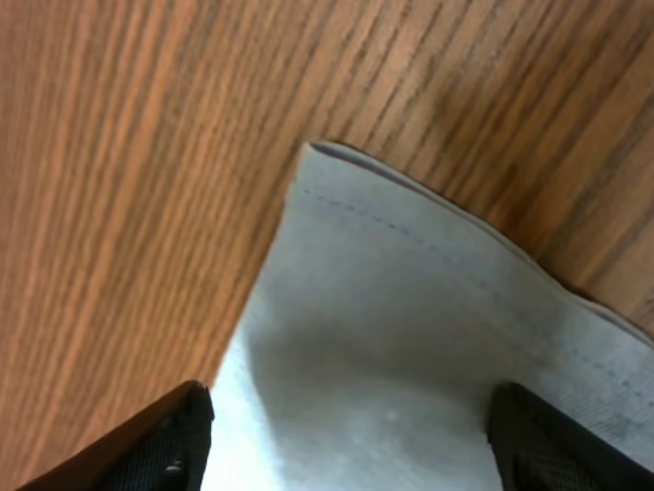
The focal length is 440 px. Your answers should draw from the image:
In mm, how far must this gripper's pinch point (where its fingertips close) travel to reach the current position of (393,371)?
14

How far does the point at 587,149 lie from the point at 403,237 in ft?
0.124

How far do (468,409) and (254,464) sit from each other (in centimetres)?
6.7

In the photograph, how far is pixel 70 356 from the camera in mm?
148

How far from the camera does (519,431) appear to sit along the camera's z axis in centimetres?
7.9

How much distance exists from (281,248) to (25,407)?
0.131 m

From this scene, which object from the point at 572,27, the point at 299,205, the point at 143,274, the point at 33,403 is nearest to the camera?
the point at 572,27

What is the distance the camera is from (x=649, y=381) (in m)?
0.082

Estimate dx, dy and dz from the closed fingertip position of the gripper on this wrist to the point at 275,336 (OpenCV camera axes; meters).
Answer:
(-0.018, -0.011, 0.019)

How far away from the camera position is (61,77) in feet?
0.382

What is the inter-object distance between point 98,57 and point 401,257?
8.8 centimetres

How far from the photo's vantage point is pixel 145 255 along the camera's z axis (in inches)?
4.85

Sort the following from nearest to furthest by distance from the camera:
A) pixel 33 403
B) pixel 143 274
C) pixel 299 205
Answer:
pixel 299 205, pixel 143 274, pixel 33 403

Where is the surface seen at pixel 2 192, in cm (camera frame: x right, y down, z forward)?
(-9.8, -1.6, 13.8)

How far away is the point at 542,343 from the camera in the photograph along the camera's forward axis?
0.087m

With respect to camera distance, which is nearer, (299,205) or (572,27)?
(572,27)

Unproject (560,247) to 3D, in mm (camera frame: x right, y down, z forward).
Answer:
(44, 0, 81)

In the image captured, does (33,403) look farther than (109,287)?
Yes

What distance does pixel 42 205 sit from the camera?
134 mm

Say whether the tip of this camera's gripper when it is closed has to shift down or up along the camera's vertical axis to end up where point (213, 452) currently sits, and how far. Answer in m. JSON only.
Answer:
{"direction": "down", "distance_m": 0.028}

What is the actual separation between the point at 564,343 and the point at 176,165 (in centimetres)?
9.6

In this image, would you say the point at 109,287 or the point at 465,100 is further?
the point at 109,287

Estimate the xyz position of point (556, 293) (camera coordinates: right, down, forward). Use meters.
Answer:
(0.045, 0.009, 0.084)

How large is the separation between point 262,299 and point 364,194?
3.9 centimetres

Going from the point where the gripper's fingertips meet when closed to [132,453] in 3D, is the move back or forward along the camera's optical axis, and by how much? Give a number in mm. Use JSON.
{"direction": "back", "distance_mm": 30}

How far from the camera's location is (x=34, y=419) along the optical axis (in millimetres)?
167

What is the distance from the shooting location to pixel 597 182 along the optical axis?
2.99 inches
